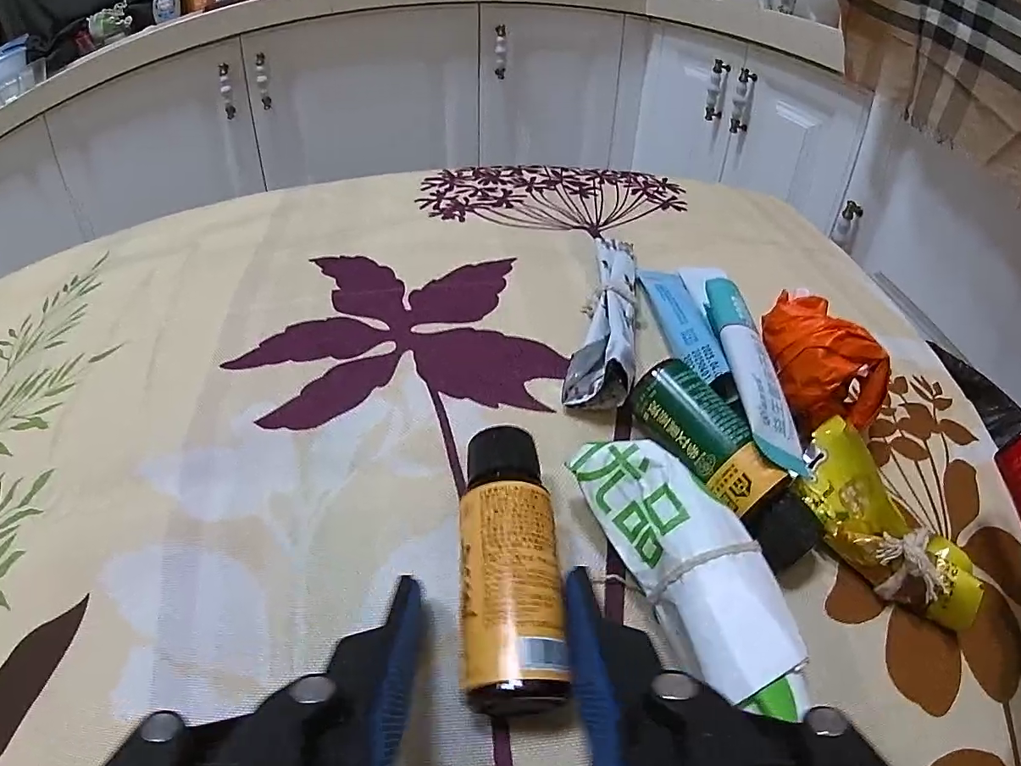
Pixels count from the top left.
direction to move the black cap located at (501, 452) to reach the cream floral cloth located at (171, 456), left or right: left
Carrying the orange plastic scrap to the cream floral cloth located at (171, 456) means a horizontal move to the left in the frame.
